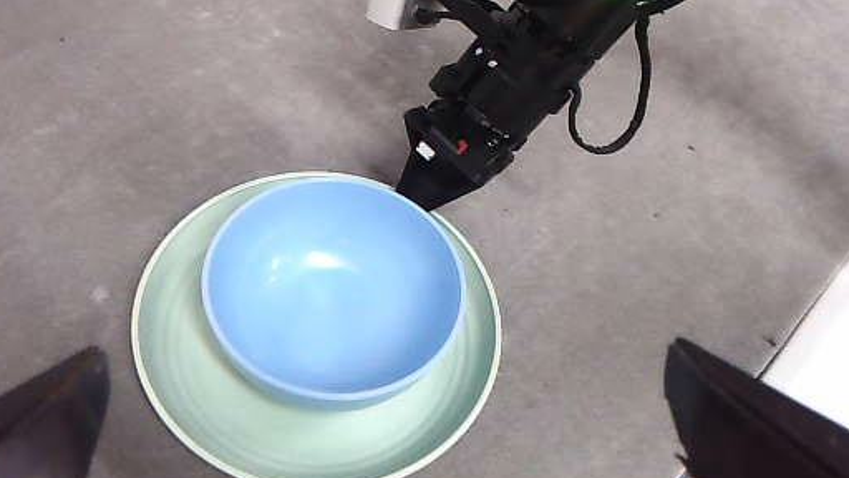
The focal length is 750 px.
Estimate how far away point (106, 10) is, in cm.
58.3
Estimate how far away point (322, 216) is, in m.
0.450
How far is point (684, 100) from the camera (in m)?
0.607
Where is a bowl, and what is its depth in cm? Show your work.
Position in the image: (332, 291)
Edge pixels: (246, 376), (417, 204)
Apparent size = √((417 - 246)² + (376 - 204)²) = 243 px
Real size ≈ 13.7 cm
Depth = focal length · real size / apparent size = 750 · 13.7 / 243 = 42.3 cm
